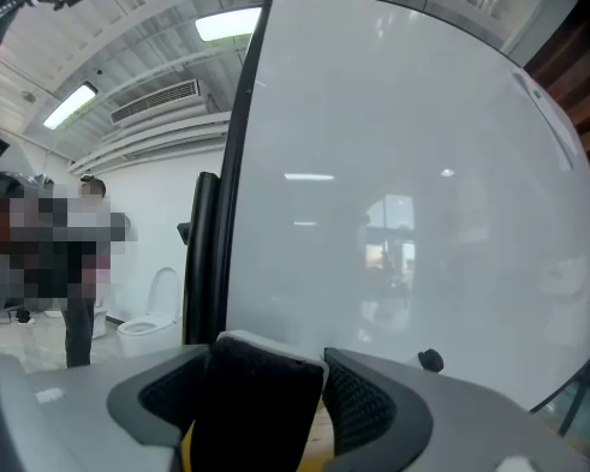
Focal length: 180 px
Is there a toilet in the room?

Yes, there is.

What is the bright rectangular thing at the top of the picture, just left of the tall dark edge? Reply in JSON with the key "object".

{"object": "ceiling light"}

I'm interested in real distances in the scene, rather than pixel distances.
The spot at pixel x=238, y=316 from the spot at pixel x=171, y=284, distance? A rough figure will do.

224 centimetres

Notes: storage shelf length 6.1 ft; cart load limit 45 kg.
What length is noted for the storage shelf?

The storage shelf's noted length is 6.1 ft.

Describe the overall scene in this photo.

A gripper with dark, textured pads is in the foreground, facing a large, glossy white panel that reflects lights and a window. To the left is a room with white walls, a white toilet and a standing person whose upper body is pixelated. Bright lights and a vent are on the ceiling.

